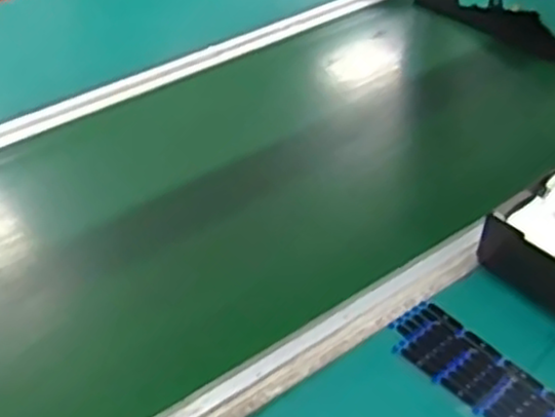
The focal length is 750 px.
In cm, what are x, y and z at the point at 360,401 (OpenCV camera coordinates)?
(6.3, 14.6, 56.3)

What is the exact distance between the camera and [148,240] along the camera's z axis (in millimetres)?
874

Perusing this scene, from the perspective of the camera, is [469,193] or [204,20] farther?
[204,20]

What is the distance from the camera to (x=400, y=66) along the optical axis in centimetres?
102.6

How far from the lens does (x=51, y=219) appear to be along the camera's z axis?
830mm

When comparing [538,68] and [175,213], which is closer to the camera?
[175,213]

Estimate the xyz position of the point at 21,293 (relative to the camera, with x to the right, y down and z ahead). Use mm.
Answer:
(-282, 93, 807)

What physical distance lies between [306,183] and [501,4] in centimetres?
39.7

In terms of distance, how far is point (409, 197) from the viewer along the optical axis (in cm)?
85.3

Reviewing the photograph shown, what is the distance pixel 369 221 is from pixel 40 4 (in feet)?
2.713

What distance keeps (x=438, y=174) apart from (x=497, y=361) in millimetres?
295

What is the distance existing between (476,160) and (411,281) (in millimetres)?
247

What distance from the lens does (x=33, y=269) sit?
0.819 metres

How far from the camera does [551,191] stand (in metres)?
0.699

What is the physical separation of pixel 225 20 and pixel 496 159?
762mm

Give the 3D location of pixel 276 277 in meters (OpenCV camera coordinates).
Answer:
(-0.001, 0.083, 0.891)

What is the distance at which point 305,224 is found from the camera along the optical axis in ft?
2.887

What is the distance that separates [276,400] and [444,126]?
17.21 inches

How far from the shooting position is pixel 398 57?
1.034m

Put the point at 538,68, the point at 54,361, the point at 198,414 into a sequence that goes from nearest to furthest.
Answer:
the point at 198,414 < the point at 54,361 < the point at 538,68

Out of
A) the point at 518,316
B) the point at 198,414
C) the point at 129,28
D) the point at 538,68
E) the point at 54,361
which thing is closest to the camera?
the point at 198,414

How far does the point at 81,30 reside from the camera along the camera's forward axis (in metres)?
1.415
